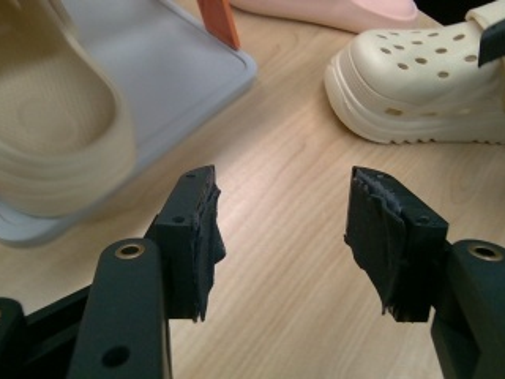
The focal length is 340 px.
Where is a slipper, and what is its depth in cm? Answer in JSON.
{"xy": [412, 93], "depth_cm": 27.2}
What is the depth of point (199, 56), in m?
0.302
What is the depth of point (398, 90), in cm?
27.0
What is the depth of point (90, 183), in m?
0.184
